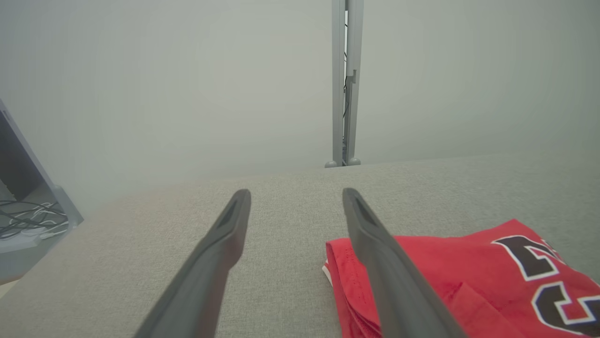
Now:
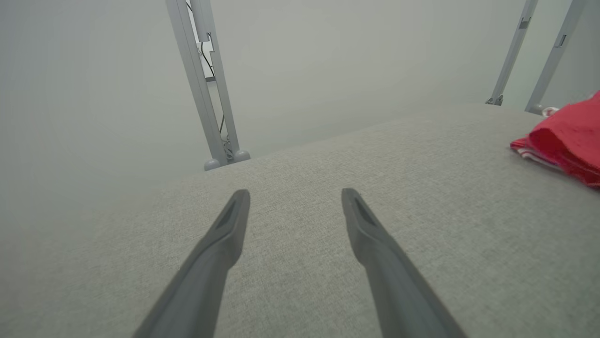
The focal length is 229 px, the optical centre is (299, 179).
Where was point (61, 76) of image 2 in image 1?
[259, 92]
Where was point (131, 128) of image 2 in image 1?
[288, 130]
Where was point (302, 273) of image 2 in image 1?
[418, 224]
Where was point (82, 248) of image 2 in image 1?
[291, 190]
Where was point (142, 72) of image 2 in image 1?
[306, 94]
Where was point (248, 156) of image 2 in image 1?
[359, 163]
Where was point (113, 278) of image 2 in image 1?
[314, 205]
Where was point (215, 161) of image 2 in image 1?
[334, 163]
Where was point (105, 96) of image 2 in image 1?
[279, 107]
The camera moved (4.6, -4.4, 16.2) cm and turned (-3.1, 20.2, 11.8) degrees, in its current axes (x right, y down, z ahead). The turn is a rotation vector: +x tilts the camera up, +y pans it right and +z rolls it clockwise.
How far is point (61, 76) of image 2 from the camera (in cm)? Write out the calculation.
In image 1: (259, 92)
Lens distortion: too large to triangulate
Depth ≈ 37.3 cm
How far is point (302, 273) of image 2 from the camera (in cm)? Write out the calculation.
In image 1: (418, 224)
Lens distortion: small
Corrected for the turn = (418, 224) rotated by (3.1, -20.2, -11.8) degrees = (333, 192)
Disparity in y = 192 - 273 = -81 px
Pixels from centre = 192 - 179 = 13 px
Depth = (focal length · move down - pixels from centre · move ahead) / disparity = (229 · (-4.4) - 13 · 16.2) / (-81) = (-1007.6 - 210.6) / (-81) = -1218.2 / (-81) = 15.0 cm
